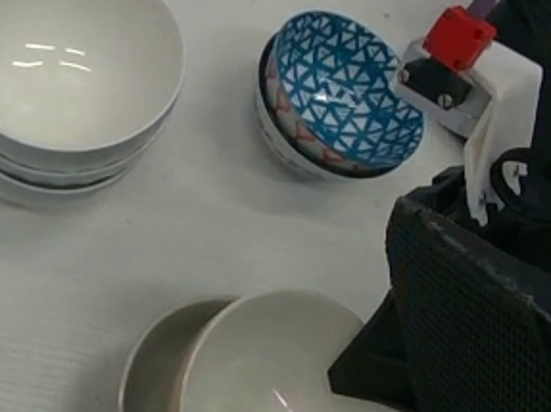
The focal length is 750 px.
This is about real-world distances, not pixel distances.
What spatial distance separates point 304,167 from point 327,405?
6.04 inches

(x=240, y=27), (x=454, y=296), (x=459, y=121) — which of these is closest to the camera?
(x=454, y=296)

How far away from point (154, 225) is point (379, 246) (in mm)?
164

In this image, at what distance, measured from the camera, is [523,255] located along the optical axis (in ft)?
0.970

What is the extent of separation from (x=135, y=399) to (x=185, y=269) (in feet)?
0.371

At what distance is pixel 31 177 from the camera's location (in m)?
0.357

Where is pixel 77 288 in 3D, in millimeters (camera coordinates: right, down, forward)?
(-113, 47, 424)

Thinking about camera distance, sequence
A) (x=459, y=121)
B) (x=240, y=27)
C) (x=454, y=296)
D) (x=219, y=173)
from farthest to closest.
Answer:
(x=240, y=27)
(x=219, y=173)
(x=459, y=121)
(x=454, y=296)

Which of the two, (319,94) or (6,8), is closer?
(6,8)

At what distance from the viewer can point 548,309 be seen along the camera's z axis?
0.092 metres

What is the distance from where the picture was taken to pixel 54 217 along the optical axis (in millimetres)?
432

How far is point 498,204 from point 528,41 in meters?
0.289

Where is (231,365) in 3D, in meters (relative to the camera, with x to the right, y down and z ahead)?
(-0.023, 0.077, 0.376)

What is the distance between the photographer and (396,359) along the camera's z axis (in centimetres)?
35.2

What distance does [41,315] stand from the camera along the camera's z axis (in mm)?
408

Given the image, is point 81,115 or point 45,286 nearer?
point 81,115

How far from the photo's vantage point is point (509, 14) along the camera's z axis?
544 millimetres

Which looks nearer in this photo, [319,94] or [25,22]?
[25,22]

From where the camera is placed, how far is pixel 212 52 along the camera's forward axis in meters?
0.534

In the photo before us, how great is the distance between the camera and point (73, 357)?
16.07 inches

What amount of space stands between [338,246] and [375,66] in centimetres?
12.8

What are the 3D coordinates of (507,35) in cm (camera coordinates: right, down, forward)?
(16.6, -12.4, 54.9)

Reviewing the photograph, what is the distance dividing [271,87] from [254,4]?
137 millimetres
